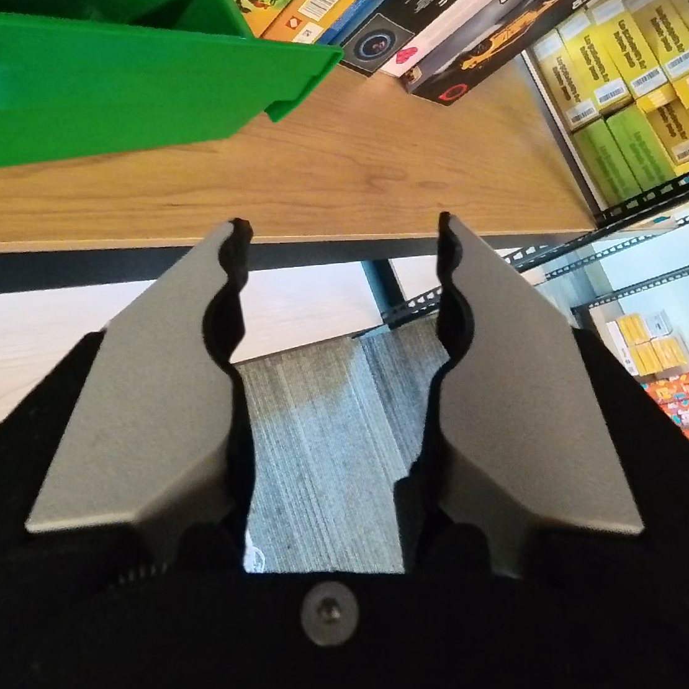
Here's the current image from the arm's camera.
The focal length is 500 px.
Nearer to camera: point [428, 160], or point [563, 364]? point [563, 364]
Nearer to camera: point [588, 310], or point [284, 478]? point [284, 478]
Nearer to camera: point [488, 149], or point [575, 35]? point [488, 149]
